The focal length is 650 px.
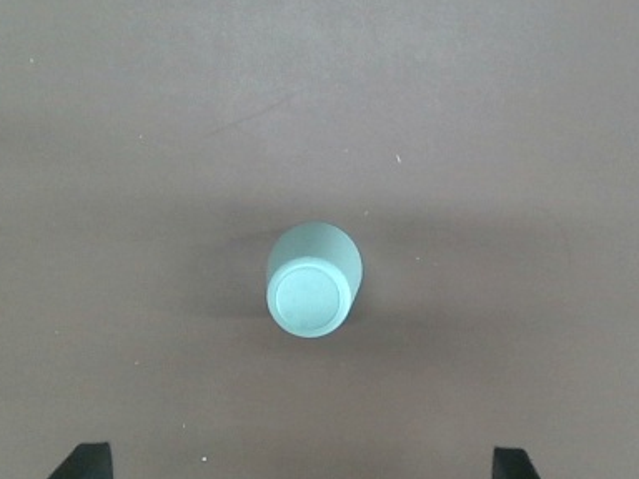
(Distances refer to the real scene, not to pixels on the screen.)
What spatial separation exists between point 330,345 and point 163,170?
0.631 feet

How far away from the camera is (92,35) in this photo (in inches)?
19.20

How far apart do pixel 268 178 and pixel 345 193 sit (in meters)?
0.06

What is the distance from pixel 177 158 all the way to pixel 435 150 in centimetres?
20.0

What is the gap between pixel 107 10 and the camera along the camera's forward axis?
48.4 cm

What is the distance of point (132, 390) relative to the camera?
0.54m

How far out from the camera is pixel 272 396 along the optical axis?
540 millimetres

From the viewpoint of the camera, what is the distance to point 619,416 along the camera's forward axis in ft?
1.74

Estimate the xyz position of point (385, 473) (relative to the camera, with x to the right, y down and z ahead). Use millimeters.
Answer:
(57, 200, 550)

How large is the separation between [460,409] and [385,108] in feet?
0.84

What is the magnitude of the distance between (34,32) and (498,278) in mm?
404

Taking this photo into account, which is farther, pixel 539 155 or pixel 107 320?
pixel 107 320

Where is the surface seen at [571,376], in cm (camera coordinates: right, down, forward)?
(21.0, 11.4, 52.6)

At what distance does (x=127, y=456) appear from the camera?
556 mm

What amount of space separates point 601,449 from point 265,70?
42.0 centimetres

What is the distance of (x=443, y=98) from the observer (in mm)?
485

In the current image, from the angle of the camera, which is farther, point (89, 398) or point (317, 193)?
point (89, 398)

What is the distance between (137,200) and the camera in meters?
0.51

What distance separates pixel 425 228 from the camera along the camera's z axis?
19.93 inches

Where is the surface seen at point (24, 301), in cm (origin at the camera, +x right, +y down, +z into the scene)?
(-23.8, 5.0, 53.2)

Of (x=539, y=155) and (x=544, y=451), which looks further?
(x=544, y=451)
